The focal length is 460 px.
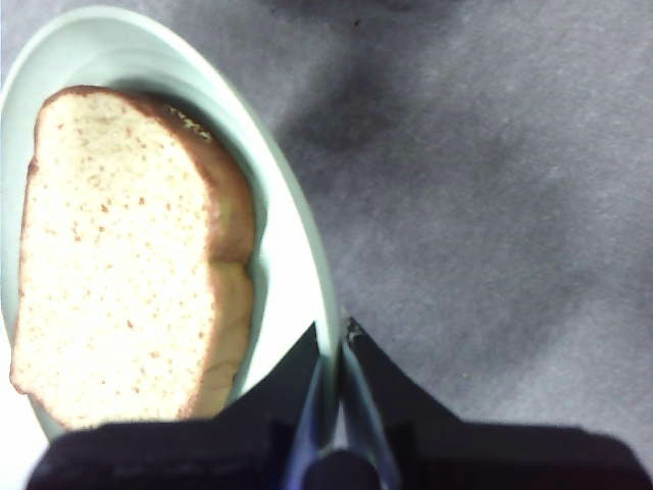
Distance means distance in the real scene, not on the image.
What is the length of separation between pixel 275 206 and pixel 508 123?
150 mm

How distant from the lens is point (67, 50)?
0.549 feet

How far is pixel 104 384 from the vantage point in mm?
182

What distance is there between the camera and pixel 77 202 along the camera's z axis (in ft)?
0.574

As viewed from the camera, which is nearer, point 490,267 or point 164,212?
point 164,212

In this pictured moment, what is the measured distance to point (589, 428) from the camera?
212mm

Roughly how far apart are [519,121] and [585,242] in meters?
0.068

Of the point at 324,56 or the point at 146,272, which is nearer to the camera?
the point at 146,272

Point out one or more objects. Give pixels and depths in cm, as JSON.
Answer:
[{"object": "bread", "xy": [111, 255], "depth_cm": 17.2}]

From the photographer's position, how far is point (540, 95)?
0.232m

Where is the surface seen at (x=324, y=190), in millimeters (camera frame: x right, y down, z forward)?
(-6, -33, 284)

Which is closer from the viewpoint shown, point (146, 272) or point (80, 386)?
point (146, 272)

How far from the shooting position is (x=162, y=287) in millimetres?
163

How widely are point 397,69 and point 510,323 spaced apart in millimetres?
157

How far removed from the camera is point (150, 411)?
0.560 ft

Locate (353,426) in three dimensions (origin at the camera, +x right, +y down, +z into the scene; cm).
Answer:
(0.4, 4.1, 10.2)

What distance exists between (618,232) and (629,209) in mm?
11

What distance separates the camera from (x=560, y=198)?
22.2 centimetres
